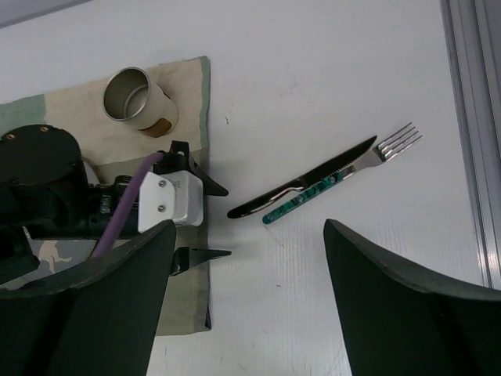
Which image half, right or left, should the arm drop a lid in so it is on the other side from the cup?
Answer: Right.
If the camera swivels sideways, in which direction, left or right, does the cup get centred before it is lost?
Answer: Left.
